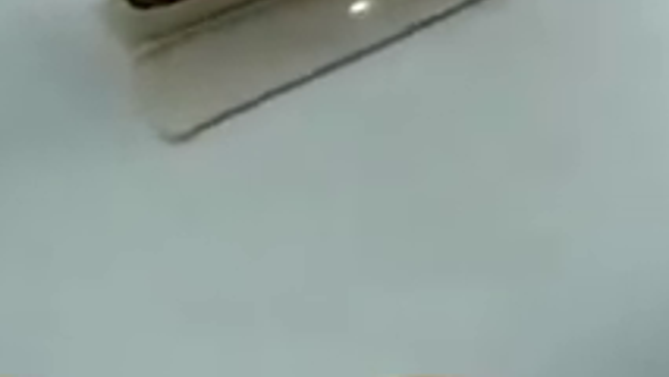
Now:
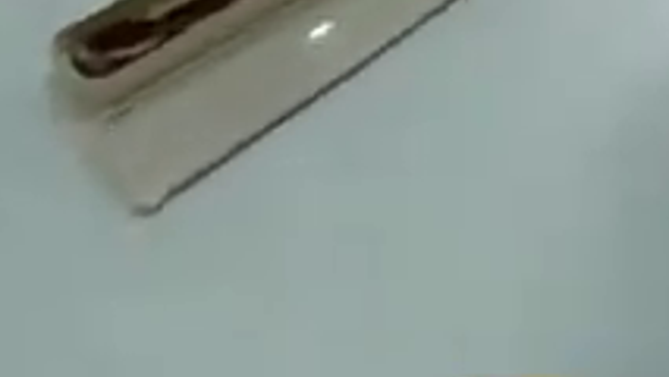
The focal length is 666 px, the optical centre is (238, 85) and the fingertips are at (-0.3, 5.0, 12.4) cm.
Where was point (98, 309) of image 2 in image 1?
[114, 228]
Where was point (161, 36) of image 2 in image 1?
out of view
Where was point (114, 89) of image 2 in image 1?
[157, 24]
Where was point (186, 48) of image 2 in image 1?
out of view
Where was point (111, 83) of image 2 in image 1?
[155, 18]
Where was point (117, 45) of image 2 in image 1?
out of view
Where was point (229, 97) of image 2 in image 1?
[268, 47]
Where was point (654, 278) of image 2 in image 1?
[643, 287]
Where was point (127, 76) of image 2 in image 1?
[172, 14]
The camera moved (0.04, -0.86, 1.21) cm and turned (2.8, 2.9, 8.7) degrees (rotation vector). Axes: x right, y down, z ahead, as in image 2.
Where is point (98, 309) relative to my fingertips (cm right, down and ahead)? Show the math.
Same point in image 1: (114, 228)
Lens distortion: too large to triangulate
Estimated depth ≈ 25.1 cm
Right of the camera ≈ -5.5 cm
Down from the camera ≈ 8.9 cm
Offset = (right, down, depth) − fingertips = (-5.5, 8.9, 25.1) − (-0.3, 5.0, 12.4) = (-5.2, 3.9, 12.7) cm
Would the fingertips close on that exact spot? no
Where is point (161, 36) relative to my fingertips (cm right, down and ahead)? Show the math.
Same point in image 1: out of view, so can't triangulate
Estimated depth ≈ 34.2 cm
Right of the camera = (x − centre x) × depth / focal length = (161 − 238) × 34.2 / 666 = -4.0 cm
Down from the camera = (y − centre y) × depth / focal length = (36 − 85) × 34.2 / 666 = -2.5 cm
Offset = (right, down, depth) − fingertips = (-4.0, -2.5, 34.2) − (-0.3, 5.0, 12.4) = (-3.7, -7.5, 21.8) cm
Would the fingertips close on that exact spot? no
